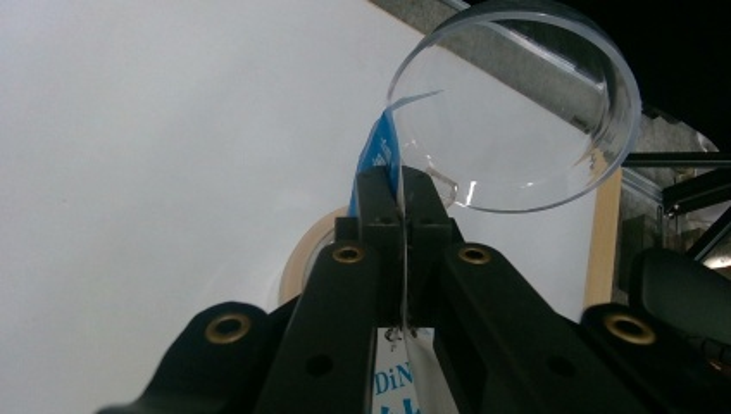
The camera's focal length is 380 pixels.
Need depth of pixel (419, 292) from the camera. 3.5 in or so.
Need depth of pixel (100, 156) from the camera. 8.8 in or so.
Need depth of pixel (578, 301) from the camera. 11.8 in or so.
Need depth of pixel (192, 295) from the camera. 8.4 in or so.
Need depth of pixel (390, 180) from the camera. 4.5 in or so.
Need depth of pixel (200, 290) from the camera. 8.5 in or so.
